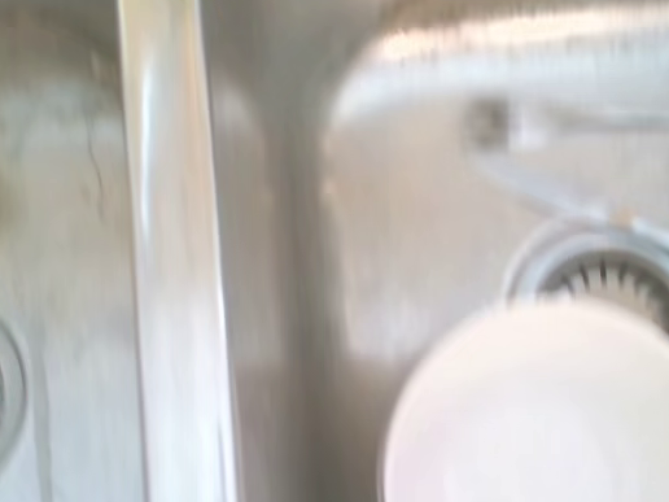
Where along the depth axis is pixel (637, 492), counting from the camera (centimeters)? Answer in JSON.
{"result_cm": 35.5}
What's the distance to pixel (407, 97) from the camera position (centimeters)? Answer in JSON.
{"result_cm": 46.8}
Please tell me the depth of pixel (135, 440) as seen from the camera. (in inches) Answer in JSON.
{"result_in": 17.6}
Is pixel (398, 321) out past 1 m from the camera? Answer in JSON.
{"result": false}
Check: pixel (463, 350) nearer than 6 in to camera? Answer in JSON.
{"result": false}
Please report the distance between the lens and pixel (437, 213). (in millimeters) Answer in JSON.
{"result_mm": 457}
